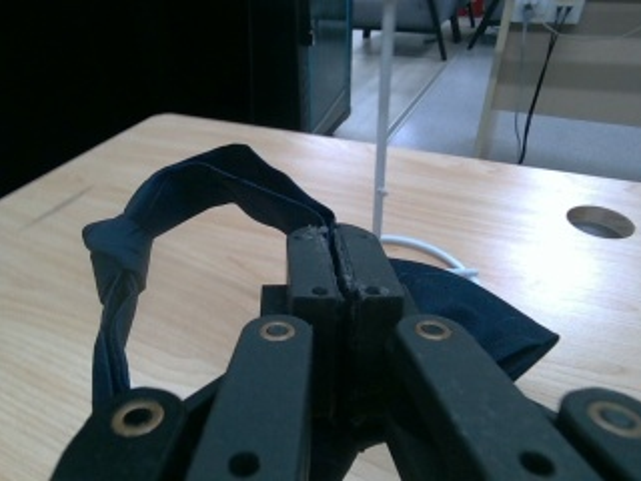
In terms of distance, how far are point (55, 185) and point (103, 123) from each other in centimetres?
92.7

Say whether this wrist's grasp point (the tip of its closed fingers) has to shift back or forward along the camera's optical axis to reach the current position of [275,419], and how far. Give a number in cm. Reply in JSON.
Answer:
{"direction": "back", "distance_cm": 6.0}

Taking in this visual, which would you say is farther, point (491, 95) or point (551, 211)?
point (491, 95)

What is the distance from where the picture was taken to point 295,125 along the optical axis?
1545 mm

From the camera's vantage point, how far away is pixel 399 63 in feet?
9.647

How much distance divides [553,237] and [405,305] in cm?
32.6

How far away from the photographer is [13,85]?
3.294 feet

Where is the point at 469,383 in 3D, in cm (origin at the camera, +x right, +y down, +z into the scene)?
(2.0, 1.9, 6.0)

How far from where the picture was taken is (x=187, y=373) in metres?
0.262

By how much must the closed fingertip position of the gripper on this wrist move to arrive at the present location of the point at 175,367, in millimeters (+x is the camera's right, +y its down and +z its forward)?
(-92, 73, 153)

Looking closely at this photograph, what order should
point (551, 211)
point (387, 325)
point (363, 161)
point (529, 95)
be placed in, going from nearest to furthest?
point (387, 325) < point (551, 211) < point (363, 161) < point (529, 95)

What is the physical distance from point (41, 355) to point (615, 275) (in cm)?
40.4

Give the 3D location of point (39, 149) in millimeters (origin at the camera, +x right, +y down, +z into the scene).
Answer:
(-745, -241, 1101)

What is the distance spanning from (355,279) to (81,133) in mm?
1355

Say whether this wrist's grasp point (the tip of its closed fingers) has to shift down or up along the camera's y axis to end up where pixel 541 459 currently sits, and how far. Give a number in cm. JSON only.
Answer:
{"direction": "down", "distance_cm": 1.8}

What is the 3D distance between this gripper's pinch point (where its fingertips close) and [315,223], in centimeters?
2.0

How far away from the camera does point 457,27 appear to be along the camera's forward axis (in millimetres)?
3278

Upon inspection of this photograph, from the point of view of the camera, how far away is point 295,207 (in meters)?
0.129

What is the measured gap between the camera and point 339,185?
43.7cm

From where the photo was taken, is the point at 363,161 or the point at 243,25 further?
the point at 243,25

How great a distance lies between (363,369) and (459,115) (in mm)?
2318

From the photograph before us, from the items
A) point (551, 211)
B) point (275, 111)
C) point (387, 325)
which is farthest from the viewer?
point (275, 111)

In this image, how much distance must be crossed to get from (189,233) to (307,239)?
0.975 feet

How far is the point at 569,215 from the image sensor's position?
0.390 meters

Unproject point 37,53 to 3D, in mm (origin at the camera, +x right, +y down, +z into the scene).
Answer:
(-710, -470, 1039)

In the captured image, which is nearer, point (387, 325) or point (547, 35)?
point (387, 325)

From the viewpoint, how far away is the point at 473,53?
120.00 inches
